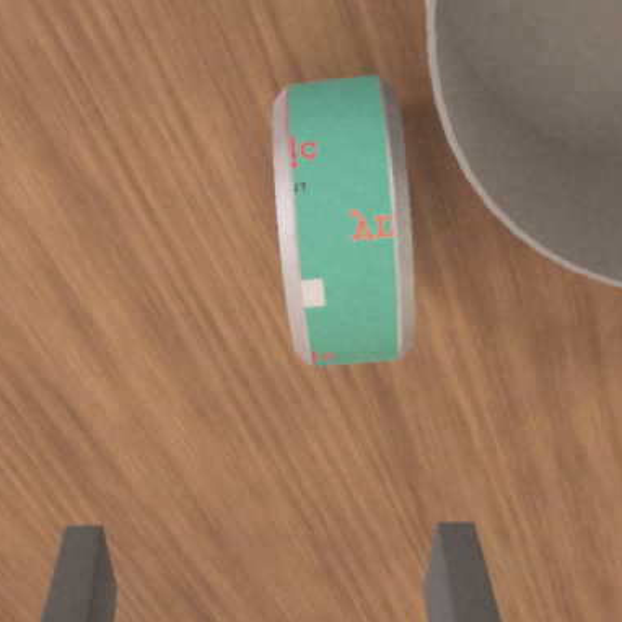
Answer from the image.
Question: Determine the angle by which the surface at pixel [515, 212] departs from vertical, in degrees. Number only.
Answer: 6

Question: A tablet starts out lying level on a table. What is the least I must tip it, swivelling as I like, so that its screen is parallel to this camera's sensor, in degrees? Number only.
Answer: 37

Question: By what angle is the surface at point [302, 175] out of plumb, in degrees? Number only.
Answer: 41

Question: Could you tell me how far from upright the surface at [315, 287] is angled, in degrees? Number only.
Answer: 82

